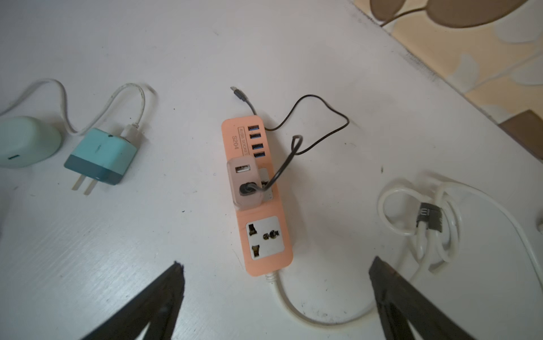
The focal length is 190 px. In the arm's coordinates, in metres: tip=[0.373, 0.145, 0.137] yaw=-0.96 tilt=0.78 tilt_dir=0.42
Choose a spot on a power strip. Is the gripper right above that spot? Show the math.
Power strip: pixel (266, 247)
Spot straight below the gripper: (258, 252)
Error right in the picture ≈ 0.009 m
Error up in the picture ≈ 0.004 m
Picture right, in the arm's axes = (cos(yaw), sin(yaw)) = (cos(-0.96), sin(-0.96)) = (0.574, -0.819)
Picture up, in the arm's axes = (-sin(yaw), cos(yaw)) = (0.819, 0.574)
Move = error right × picture right + error up × picture up = 0.009 × (0.574, -0.819) + 0.004 × (0.819, 0.574) = (0.008, -0.005) m
Goal = tip + move = (0.373, 0.145) + (0.008, -0.005) = (0.381, 0.140) m
Length of the move = √(0.008² + (-0.005)²) = 0.009 m
Lined up (within 0.02 m)? 0.009 < 0.02, so yes
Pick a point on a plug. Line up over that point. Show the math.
Plug: pixel (100, 158)
Spot straight below the gripper: (258, 252)
Error right in the picture ≈ -0.164 m
Error up in the picture ≈ 0.083 m
Picture right, in the arm's axes = (cos(yaw), sin(yaw)) = (cos(-0.96), sin(-0.96)) = (0.574, -0.819)
Picture up, in the arm's axes = (-sin(yaw), cos(yaw)) = (0.819, 0.574)
Move = error right × picture right + error up × picture up = -0.164 × (0.574, -0.819) + 0.083 × (0.819, 0.574) = (-0.026, 0.182) m
Goal = tip + move = (0.373, 0.145) + (-0.026, 0.182) = (0.347, 0.327) m
Length of the move = √((-0.026)² + 0.182²) = 0.184 m
Lined up before moving (within 0.02 m)? 0.184 ≥ 0.02, so no
